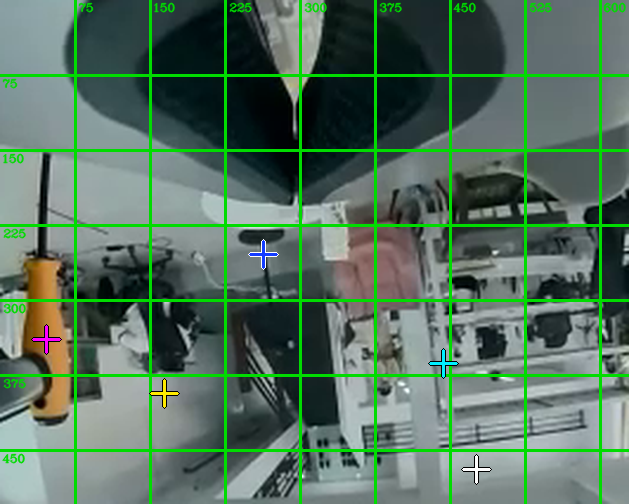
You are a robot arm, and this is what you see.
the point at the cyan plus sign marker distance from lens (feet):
8.6
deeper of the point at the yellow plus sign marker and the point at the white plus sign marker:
point at the white plus sign marker
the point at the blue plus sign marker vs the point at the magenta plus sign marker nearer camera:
point at the magenta plus sign marker
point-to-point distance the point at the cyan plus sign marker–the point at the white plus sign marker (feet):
16.9
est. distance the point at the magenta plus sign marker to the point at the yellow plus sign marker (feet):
17.8
